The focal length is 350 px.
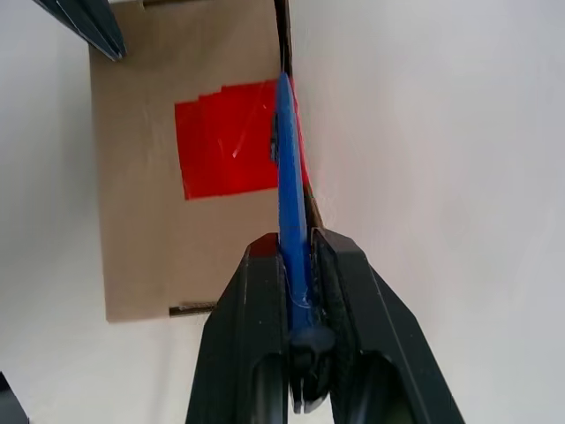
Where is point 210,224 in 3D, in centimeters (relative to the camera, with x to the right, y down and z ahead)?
(-2.5, 0.5, 13.5)

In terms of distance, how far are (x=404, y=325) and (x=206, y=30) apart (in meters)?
0.14

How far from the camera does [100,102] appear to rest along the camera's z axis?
14.2 centimetres

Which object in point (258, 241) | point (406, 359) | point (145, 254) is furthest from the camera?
point (145, 254)

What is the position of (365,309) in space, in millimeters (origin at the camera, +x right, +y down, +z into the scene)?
(16, 18, 63)

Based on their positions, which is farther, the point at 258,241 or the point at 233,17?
the point at 233,17

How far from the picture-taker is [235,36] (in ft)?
0.47

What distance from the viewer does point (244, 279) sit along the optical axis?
0.226 feet

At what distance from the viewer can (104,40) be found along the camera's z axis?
13.5cm

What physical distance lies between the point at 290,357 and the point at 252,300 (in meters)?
0.01

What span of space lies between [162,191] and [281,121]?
0.06 m

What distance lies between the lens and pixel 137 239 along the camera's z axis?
13.3 cm

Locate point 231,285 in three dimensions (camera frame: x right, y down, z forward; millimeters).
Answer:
(-9, 15, 70)

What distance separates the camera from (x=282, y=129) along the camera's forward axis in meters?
0.11

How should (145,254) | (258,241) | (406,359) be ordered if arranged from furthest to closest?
(145,254), (258,241), (406,359)

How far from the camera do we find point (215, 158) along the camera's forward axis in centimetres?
13.9

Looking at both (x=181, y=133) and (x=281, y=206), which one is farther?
(x=181, y=133)

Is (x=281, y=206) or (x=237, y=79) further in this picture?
(x=237, y=79)

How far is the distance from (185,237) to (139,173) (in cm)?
3.2

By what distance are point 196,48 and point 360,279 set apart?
0.12m

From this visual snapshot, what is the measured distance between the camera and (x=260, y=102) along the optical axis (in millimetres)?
140

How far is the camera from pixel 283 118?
115 millimetres
